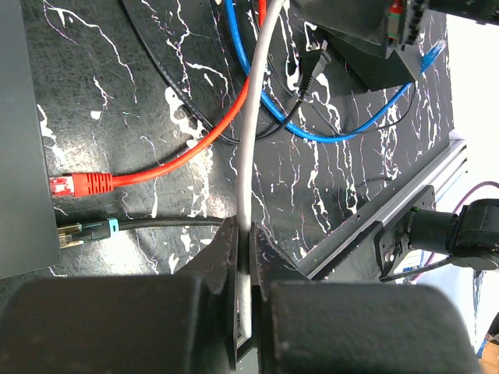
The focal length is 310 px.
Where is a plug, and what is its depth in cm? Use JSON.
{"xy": [316, 60], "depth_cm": 29.0}
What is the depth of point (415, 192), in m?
0.490
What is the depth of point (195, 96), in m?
0.235
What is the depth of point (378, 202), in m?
0.431
